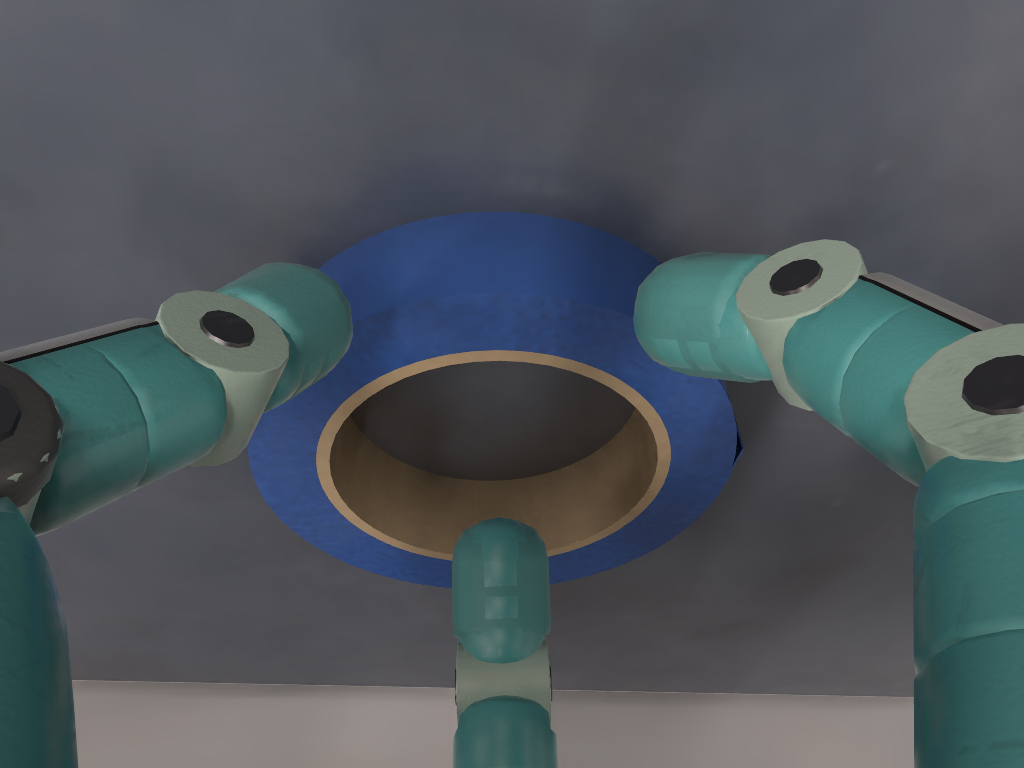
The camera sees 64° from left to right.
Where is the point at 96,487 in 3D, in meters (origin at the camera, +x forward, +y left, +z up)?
(0.081, 0.041, -0.010)

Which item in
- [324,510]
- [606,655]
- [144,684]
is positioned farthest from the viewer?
[144,684]

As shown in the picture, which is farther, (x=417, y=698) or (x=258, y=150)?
(x=417, y=698)

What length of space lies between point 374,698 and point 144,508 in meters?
0.174

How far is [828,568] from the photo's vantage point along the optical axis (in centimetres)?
28.1

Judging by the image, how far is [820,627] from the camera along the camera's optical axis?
0.315m

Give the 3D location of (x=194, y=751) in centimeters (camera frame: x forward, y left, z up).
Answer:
(34.5, 13.4, -15.5)

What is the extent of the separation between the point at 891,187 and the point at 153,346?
143mm

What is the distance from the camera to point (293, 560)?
265 millimetres

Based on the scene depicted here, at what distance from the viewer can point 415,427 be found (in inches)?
8.54

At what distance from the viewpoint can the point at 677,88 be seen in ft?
0.485

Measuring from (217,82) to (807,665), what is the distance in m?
0.315

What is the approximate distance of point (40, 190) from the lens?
0.522ft

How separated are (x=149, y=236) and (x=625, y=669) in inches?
10.11

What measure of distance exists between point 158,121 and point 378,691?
11.50 inches

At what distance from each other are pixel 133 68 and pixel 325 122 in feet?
0.109

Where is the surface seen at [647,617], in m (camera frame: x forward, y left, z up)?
(0.304, -0.051, -0.087)

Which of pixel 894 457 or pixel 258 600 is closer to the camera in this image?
pixel 894 457

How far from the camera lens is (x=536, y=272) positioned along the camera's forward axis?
0.155 meters

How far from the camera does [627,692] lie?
388 millimetres

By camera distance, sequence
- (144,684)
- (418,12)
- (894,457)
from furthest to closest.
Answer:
(144,684) → (418,12) → (894,457)

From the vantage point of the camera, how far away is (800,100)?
150 millimetres

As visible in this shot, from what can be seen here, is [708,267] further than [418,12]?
No
